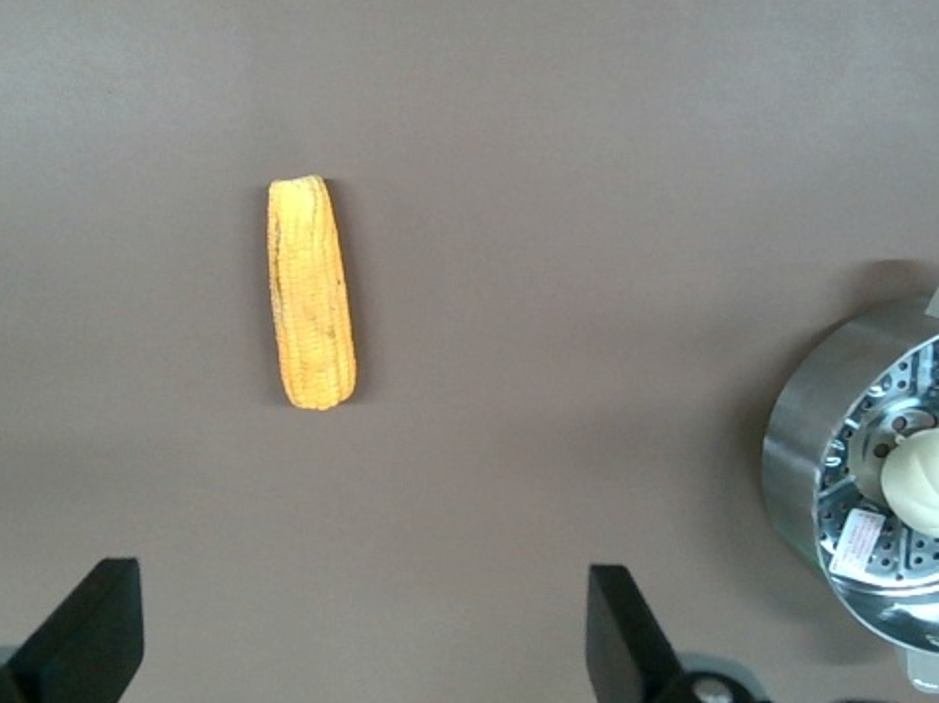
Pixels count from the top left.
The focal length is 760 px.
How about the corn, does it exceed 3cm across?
Yep
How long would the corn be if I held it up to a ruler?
15.2cm
